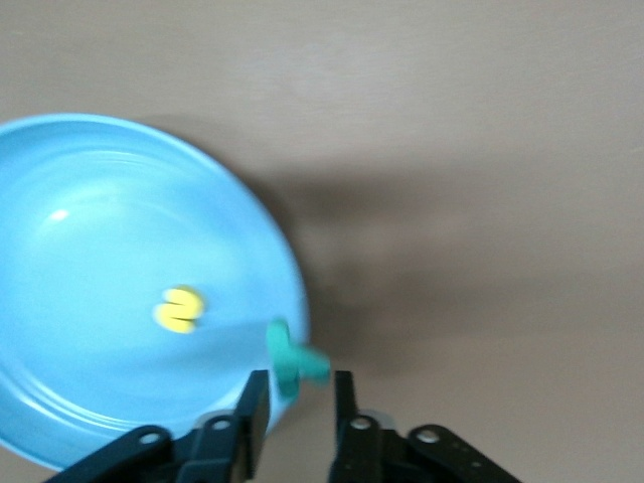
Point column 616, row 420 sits 23 cm from the camera.
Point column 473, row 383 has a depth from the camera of 23 cm.
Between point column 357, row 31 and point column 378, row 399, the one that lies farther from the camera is point column 378, row 399.
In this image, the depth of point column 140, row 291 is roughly 21 cm.
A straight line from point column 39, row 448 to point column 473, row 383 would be 25 cm long.
